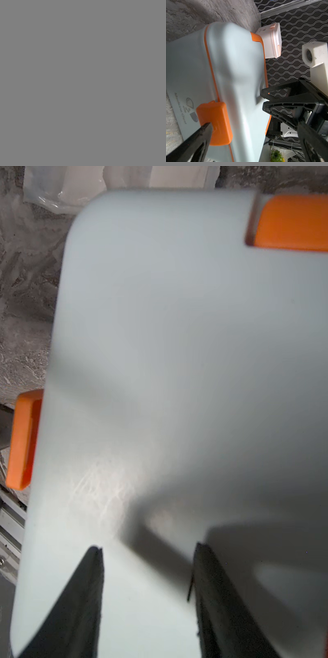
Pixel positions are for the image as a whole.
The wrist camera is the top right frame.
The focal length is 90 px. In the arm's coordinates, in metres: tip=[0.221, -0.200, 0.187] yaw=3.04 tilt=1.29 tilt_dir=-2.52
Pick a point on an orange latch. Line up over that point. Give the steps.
Orange latch: pixel (215, 122)
Where the gripper would land: (227, 124)
Offset right in the image ≈ -0.008 m
Offset up in the image ≈ 0.004 m
Image right, in the arm's axes = (cos(yaw), sin(yaw)) = (cos(3.04), sin(3.04)) = (-0.995, 0.101)
Image up, in the arm's axes = (-sin(yaw), cos(yaw)) = (-0.101, -0.995)
Move = offset right × image right + offset up × image up = -0.008 × (-0.995, 0.101) + 0.004 × (-0.101, -0.995) = (0.008, -0.005) m
New position = tip + move = (0.221, -0.200) + (0.008, -0.005) = (0.229, -0.205) m
Distance to move = √(0.008² + (-0.005)²) = 0.009 m
Lined up to begin with (within 0.02 m)? 0.009 < 0.02, so yes
